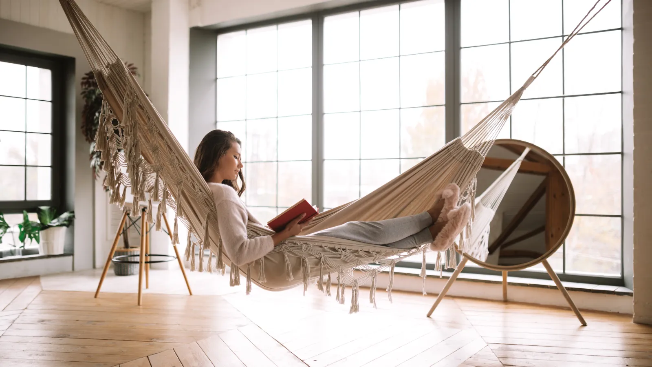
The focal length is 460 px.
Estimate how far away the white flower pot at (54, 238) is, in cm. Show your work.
Edges: (53, 226), (53, 254)
Actual span ≈ 22.5 cm
Apparent span = 254 − 226 = 28 px
Distance from the camera = focal length × actual span ÷ apparent span = 460 × 22.5 ÷ 28 = 369.6 cm
